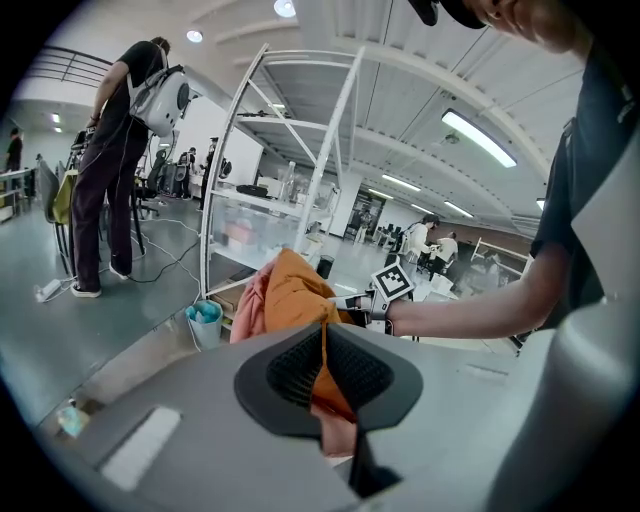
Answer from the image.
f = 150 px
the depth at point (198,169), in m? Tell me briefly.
Maybe 3.390 meters.
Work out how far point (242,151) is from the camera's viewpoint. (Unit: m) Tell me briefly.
3.121 meters from the camera.
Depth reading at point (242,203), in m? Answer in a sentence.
Its depth is about 0.802 meters.
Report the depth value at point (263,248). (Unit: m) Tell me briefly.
About 0.882 meters.
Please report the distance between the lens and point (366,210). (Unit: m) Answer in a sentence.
It's about 4.706 meters away.
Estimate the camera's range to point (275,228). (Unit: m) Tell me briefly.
Roughly 0.821 meters from the viewpoint.
